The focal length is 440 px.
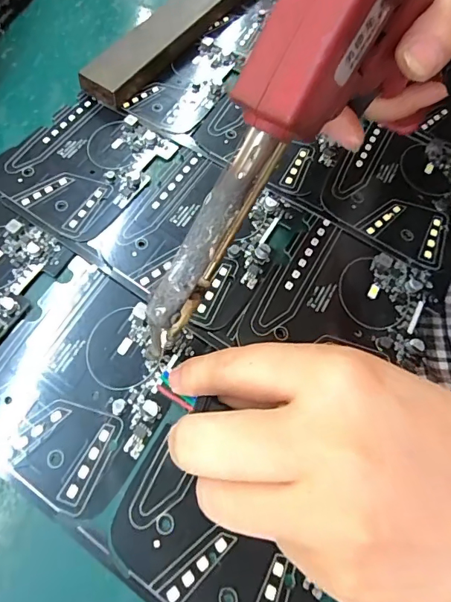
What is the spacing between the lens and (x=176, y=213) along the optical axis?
0.228 m

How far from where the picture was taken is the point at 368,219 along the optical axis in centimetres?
24.4

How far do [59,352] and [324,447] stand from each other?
0.122 meters

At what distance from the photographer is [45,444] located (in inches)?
7.28

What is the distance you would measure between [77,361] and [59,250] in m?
0.057

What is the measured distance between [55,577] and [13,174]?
184mm

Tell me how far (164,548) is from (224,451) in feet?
0.218

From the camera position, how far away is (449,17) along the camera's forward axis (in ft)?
0.498

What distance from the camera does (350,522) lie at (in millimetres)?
130

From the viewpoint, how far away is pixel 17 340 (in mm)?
196

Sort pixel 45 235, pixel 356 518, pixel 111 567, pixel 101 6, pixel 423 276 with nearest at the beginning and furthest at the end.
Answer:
pixel 356 518 → pixel 111 567 → pixel 45 235 → pixel 423 276 → pixel 101 6

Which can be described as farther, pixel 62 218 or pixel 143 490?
pixel 62 218

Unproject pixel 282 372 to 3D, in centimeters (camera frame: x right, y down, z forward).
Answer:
(1.6, 2.0, 14.8)

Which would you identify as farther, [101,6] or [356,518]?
[101,6]

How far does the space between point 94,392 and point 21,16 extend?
271mm

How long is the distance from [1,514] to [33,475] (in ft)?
0.055

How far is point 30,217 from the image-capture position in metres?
0.215

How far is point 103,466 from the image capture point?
0.187m

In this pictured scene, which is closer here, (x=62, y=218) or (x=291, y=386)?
(x=291, y=386)

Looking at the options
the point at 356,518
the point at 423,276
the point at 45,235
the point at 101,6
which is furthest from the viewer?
the point at 101,6

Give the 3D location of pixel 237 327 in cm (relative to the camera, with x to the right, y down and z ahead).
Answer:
(0.4, 0.9, 21.3)

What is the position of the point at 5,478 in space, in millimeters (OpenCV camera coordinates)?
(-90, 69, 180)

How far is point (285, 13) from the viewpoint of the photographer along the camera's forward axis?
12.6cm
